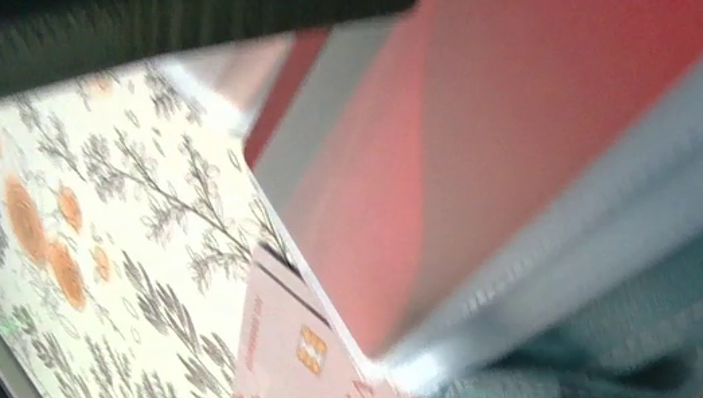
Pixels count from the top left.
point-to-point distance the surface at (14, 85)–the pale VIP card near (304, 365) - 100 millimetres
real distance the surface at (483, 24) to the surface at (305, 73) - 37 millimetres
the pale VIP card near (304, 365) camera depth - 149 millimetres
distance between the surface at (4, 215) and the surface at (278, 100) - 247 millimetres
